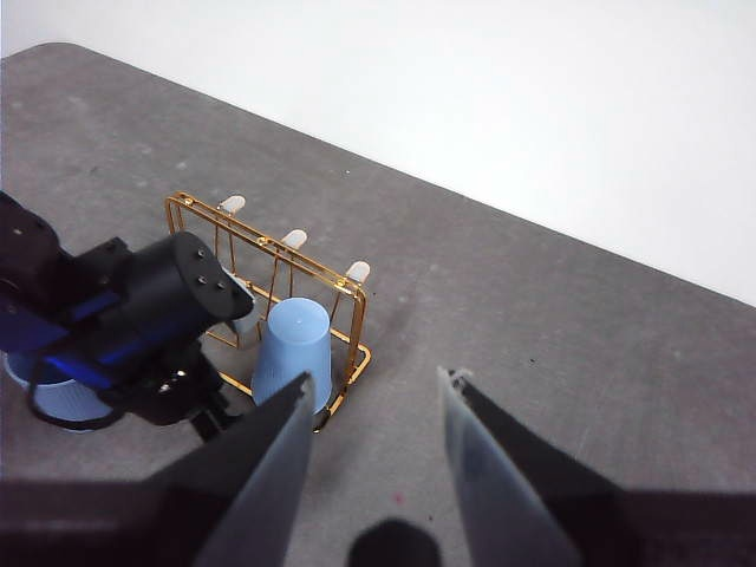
**Give the along-axis distance from the fingertip plane to the blue cup at (295,347). I need it in inches.**
Around 11.7 inches forward.

**do i go right to grab the blue cup at (295,347)?**
No.

